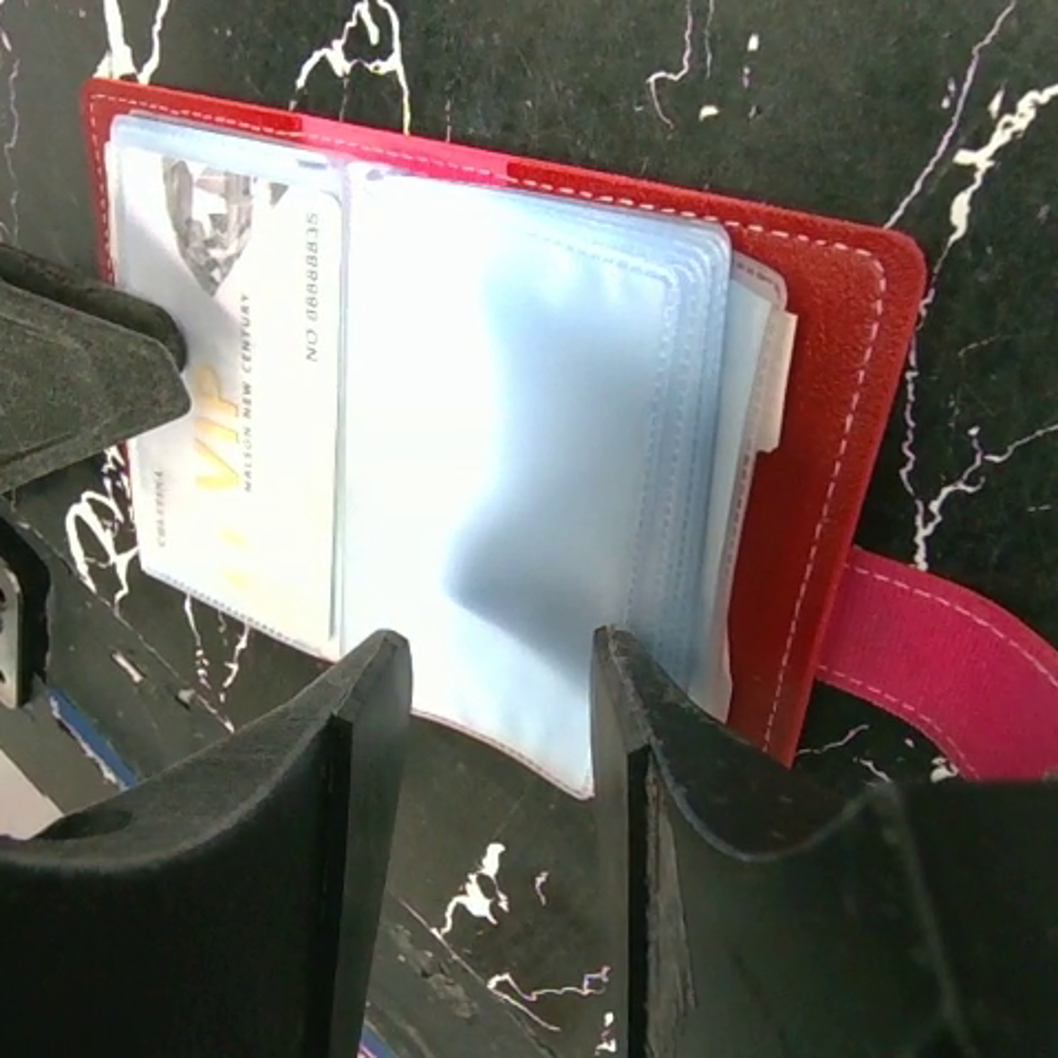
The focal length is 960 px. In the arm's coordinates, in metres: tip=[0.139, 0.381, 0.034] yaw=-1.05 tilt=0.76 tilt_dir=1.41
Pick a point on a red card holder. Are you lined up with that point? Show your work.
Red card holder: at (849, 265)
Spot straight below the gripper: (533, 624)
Offset right in the image: about 0.044 m
Offset up in the image: about 0.061 m
Image right, in the arm's axes = (cos(yaw), sin(yaw)) = (cos(-1.05), sin(-1.05)) = (0.498, -0.867)
Image up, in the arm's axes = (-sin(yaw), cos(yaw)) = (0.867, 0.498)
Move = offset right * image right + offset up * image up = 0.044 * (0.498, -0.867) + 0.061 * (0.867, 0.498) = (0.075, -0.008) m
Target = tip + move = (0.139, 0.381) + (0.075, -0.008) = (0.214, 0.373) m
Length of the move = sqrt(0.075^2 + (-0.008)^2) = 0.075 m
Lined up (within 0.02 m)? 0.075 >= 0.02, so no
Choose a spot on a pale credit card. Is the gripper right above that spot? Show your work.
Pale credit card: at (228, 236)
Spot straight below the gripper: (533, 624)
Offset right in the image: about -0.063 m
Offset up in the image: about 0.058 m
Image right, in the arm's axes = (cos(yaw), sin(yaw)) = (cos(-1.05), sin(-1.05)) = (0.498, -0.867)
Image up, in the arm's axes = (-sin(yaw), cos(yaw)) = (0.867, 0.498)
Move = offset right * image right + offset up * image up = -0.063 * (0.498, -0.867) + 0.058 * (0.867, 0.498) = (0.019, 0.084) m
Target = tip + move = (0.139, 0.381) + (0.019, 0.084) = (0.158, 0.465) m
Length of the move = sqrt(0.019^2 + 0.084^2) = 0.086 m
Lined up (within 0.02 m)? 0.086 >= 0.02, so no
